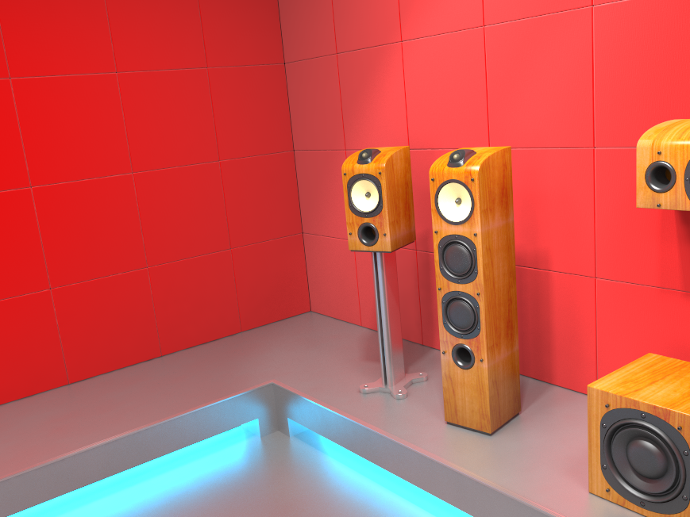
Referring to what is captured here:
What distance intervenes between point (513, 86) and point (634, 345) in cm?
112

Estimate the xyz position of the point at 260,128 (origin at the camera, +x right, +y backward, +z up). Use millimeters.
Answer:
(-482, -4032, 747)

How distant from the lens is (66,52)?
3336 millimetres

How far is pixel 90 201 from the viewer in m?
3.49

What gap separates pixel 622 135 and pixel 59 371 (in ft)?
9.13

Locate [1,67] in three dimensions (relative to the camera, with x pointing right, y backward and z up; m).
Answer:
(-1.55, -3.17, 0.86)

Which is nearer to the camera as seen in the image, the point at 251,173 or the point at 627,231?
the point at 627,231

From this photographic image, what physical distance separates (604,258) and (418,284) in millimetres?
1076

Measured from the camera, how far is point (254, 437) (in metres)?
3.32

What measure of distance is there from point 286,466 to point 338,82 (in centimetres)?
197

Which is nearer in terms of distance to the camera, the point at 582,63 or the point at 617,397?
the point at 617,397

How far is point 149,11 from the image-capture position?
11.7 ft

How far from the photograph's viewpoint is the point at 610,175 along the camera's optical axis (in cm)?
259

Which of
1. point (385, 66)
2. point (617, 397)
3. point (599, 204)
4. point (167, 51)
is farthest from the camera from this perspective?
point (167, 51)

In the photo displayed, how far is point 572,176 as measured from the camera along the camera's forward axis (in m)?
2.72

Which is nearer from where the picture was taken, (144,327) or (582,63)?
(582,63)

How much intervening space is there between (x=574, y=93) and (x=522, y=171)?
1.27 ft

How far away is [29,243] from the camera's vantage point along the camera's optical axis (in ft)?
10.9

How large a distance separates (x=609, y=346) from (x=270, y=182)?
84.7 inches

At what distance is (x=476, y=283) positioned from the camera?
2.49 m

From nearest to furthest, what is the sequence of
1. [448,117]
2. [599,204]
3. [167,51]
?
[599,204]
[448,117]
[167,51]

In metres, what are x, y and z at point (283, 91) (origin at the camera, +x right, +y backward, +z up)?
(-0.36, -4.10, 0.97)

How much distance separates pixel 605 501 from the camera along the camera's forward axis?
2138mm
